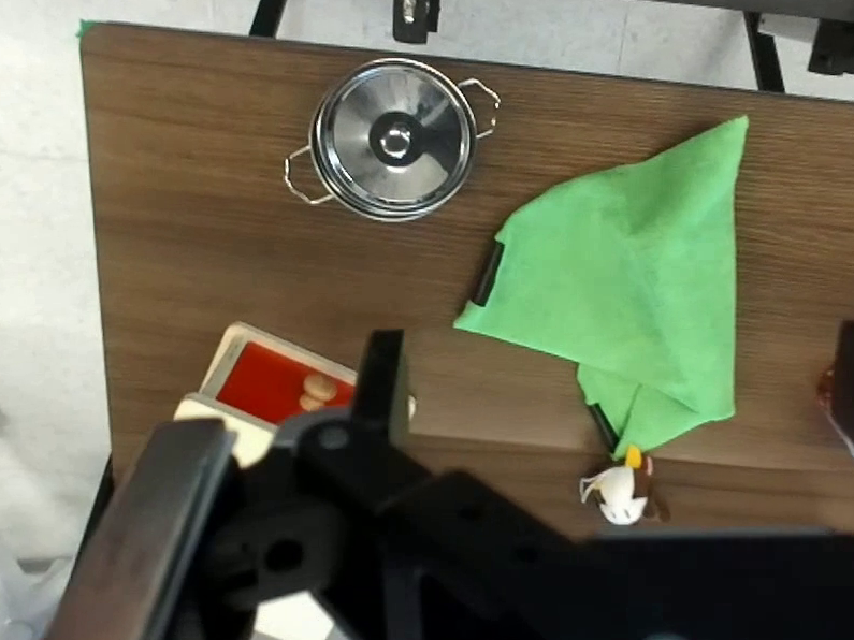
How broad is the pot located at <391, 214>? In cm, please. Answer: 9.4cm
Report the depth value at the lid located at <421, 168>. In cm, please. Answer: 47.5cm
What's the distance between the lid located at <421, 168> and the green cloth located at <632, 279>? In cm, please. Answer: 15.3cm
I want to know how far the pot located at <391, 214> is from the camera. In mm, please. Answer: 498mm
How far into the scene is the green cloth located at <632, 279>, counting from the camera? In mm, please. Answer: 510mm
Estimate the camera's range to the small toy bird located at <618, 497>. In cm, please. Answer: 57.8cm
